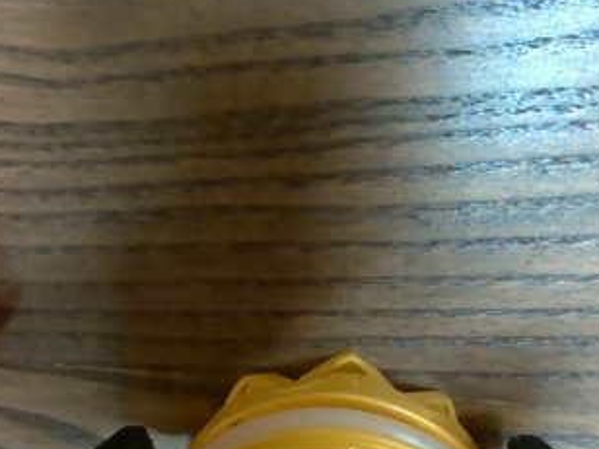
Give me the depth of point (331,261). [centimeters] No need to be exact. Format: JSON
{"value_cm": 10}
Between point (92,403) and point (331,261), how far is it, in centimeters? No need to be exact. Format: JSON
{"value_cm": 5}
what depth is point (24,275) at
[centimeters] No need to be exact. Format: JSON
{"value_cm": 10}
Tell me the distance from the viewpoint to point (203,286). [centimeters] No need to be exact. Format: JSON
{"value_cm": 10}
What's the camera depth reading for point (117,72), in centimeters? No need to be exact. Format: JSON
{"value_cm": 10}
Please estimate how far point (117,72) lies from point (24,275). [centimeters] No need to be exact. Format: JSON
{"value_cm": 4}
Between point (203,286) and point (386,166), what's the distance, in centimeters? No need to be exact. Format: JSON
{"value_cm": 3}
Are the camera and point (92,403) separated by more than 20 centimeters? Format: JSON
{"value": false}
